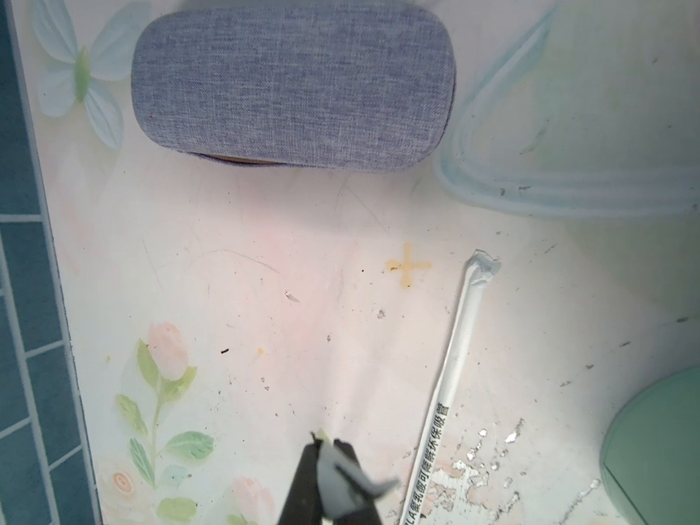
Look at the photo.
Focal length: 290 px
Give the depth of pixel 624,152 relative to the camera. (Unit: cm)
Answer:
14.0 centimeters.
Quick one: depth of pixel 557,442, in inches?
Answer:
6.4 inches.
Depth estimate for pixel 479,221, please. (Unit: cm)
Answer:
15.5 centimeters.
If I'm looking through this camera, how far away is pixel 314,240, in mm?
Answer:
175 millimeters.
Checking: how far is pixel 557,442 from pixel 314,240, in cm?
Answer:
16.8 centimeters.
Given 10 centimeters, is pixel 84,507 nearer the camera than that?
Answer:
No.
